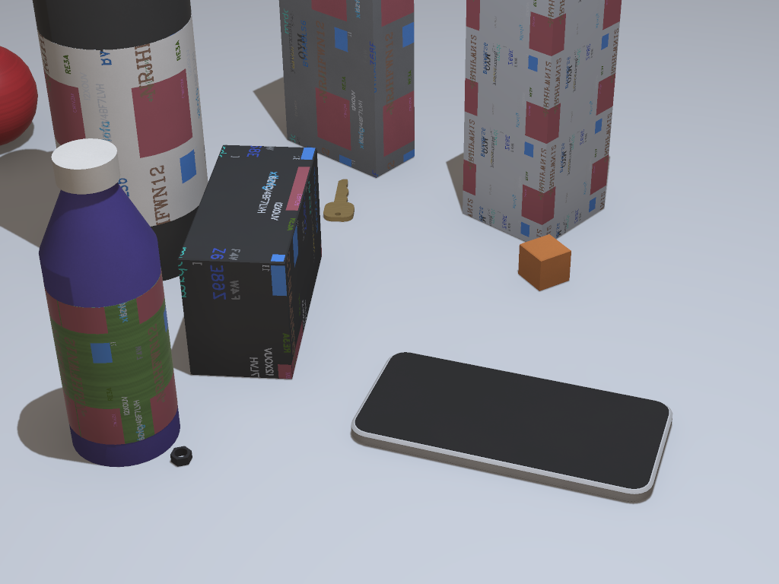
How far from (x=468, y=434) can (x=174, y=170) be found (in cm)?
24.5

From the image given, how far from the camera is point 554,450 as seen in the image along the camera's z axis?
720mm

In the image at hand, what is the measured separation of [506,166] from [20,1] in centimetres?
56.0

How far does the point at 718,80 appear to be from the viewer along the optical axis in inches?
42.98

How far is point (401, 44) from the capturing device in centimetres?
93.7

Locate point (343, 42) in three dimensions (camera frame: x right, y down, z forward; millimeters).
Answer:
(-30, -165, 934)

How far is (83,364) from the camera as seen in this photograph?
2.268ft

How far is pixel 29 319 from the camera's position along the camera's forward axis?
836 millimetres

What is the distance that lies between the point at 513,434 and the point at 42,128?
1.586ft

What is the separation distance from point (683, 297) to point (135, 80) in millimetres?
344

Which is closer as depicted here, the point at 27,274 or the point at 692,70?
the point at 27,274

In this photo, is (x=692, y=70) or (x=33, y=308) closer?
(x=33, y=308)

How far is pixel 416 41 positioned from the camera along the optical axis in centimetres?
115.9

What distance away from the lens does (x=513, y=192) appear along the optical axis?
34.99 inches

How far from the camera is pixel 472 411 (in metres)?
0.747

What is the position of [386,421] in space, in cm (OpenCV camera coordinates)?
(-0.1, 6.8, 74.1)
